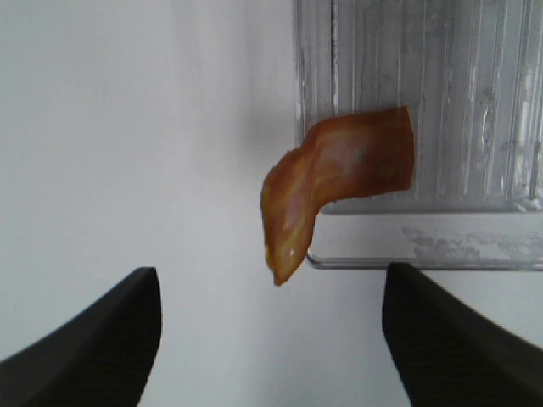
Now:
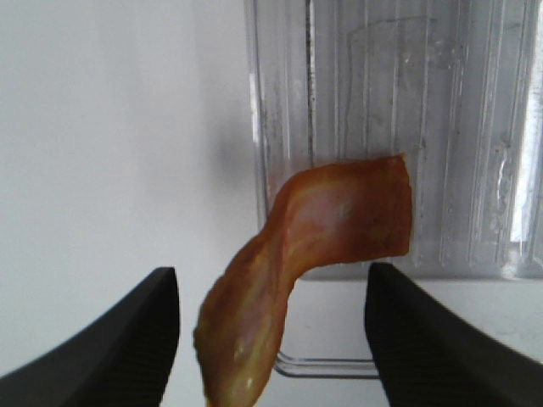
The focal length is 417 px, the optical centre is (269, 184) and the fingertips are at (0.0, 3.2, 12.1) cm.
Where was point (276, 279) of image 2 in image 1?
[309, 190]
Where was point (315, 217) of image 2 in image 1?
[336, 158]
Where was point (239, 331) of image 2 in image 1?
[286, 210]
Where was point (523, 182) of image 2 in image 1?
[502, 129]
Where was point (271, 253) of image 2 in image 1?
[306, 168]
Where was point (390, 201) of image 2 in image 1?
[396, 144]
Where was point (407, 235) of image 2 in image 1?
[410, 173]
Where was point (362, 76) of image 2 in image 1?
[374, 44]
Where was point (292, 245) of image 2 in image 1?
[318, 177]
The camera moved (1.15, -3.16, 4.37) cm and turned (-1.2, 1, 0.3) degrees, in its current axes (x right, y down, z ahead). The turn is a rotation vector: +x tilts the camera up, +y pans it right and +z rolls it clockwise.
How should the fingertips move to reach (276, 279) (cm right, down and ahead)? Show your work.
In image 1: (309, 190)
Lens distortion: small
With the camera's turn undone = (309, 190) rotated by (1.2, -1, -0.3) degrees = (302, 181)
Shift in y = 181 − 279 = -98 px
Pixels from centre = 181 − 184 = -3 px
Depth = (focal length × move down − pixels from centre × move ahead) ÷ shift = (417 × (-3.16) − (-3) × 4.37) ÷ (-98) = (-1317.72 − (-13.11)) ÷ (-98) = -1304.61 ÷ (-98) = 13.3 cm
Right of the camera = (x − centre x) × depth ÷ focal length = (276 − 269) × 13.3 ÷ 417 = 0.2 cm
Down from the camera = (y − centre y) × depth ÷ focal length = (279 − 184) × 13.3 ÷ 417 = 3.0 cm
From the fingertips = (right, down, depth) − fingertips = (0.2, 3.0, 13.3) − (0.0, 3.2, 12.1) = (0.2, -0.2, 1.2) cm
Between the fingers? maybe
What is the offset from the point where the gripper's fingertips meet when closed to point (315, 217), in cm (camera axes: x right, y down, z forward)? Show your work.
In image 1: (336, 158)
Lens distortion: small
With the camera's turn undone = (336, 158) rotated by (1.2, -1, -0.3) degrees = (328, 149)
Shift in y = 149 − 217 = -68 px
Pixels from centre = 149 − 184 = -35 px
Depth = (focal length × move down − pixels from centre × move ahead) ÷ shift = (417 × (-3.16) − (-35) × 4.37) ÷ (-68) = (-1317.72 − (-152.95)) ÷ (-68) = -1164.77 ÷ (-68) = 17.1 cm
Right of the camera = (x − centre x) × depth ÷ focal length = (315 − 269) × 17.1 ÷ 417 = 1.9 cm
Down from the camera = (y − centre y) × depth ÷ focal length = (217 − 184) × 17.1 ÷ 417 = 1.4 cm
From the fingertips = (right, down, depth) − fingertips = (1.9, 1.4, 17.1) − (0.0, 3.2, 12.1) = (1.9, -1.8, 5.0) cm
Between the fingers? no
